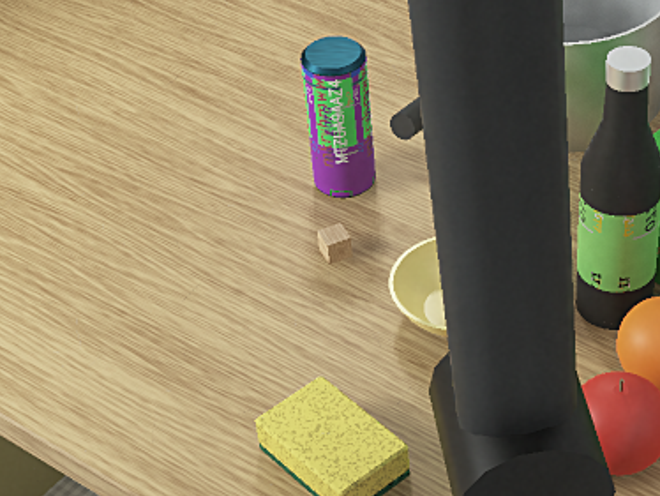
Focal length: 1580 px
Where along the depth axis is the spot at pixel (x=581, y=117), counting from the camera?
(A) 255 cm
(B) 134 cm
B
Where along the depth axis is the spot at pixel (x=470, y=173), counting from the camera?
(A) 37 cm
(B) 74 cm
(C) 150 cm
(D) 303 cm
B
am i right that the spot at pixel (x=652, y=276) is further from camera than the spot at pixel (x=503, y=360)
(A) Yes
(B) No
A
i need the depth for the spot at pixel (x=327, y=389)
(A) 55 cm
(B) 113 cm
B
between the spot at pixel (x=256, y=278) and the spot at pixel (x=540, y=415) which is further from camera
(A) the spot at pixel (x=256, y=278)
(B) the spot at pixel (x=540, y=415)
A
